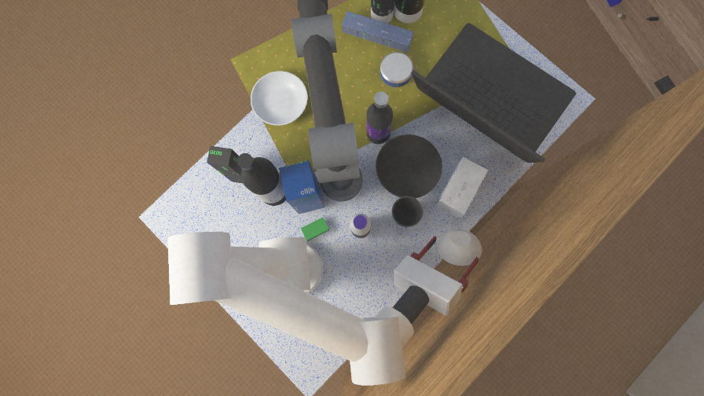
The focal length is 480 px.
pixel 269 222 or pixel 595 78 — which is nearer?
pixel 269 222

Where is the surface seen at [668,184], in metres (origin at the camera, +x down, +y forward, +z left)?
(-0.056, 1.956, -1.295)

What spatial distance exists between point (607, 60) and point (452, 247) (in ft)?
5.03

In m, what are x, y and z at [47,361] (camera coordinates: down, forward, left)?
(0.648, 1.899, 1.210)

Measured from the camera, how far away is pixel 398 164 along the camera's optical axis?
120.3 cm

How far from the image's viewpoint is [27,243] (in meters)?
1.99

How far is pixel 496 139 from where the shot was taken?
45.69 inches

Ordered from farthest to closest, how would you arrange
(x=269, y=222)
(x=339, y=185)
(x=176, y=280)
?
(x=269, y=222)
(x=339, y=185)
(x=176, y=280)

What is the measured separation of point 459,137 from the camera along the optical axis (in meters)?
1.22

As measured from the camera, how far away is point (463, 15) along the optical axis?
1.27 m

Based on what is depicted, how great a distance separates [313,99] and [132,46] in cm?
156.0

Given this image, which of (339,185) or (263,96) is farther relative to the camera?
(263,96)

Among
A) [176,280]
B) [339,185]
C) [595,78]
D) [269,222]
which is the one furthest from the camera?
[595,78]

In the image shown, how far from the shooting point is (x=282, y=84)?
1.25 m

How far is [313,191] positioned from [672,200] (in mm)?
1673

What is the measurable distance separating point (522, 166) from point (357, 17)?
22.48 inches

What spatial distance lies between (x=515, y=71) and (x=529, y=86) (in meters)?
0.05

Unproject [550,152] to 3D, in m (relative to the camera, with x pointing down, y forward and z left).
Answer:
(-0.192, 1.993, -0.828)

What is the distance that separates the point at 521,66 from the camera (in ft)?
4.04

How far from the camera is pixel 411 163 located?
1.20 metres

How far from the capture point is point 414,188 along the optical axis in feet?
3.89

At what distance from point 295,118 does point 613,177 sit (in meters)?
0.72

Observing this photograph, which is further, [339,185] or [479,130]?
[479,130]
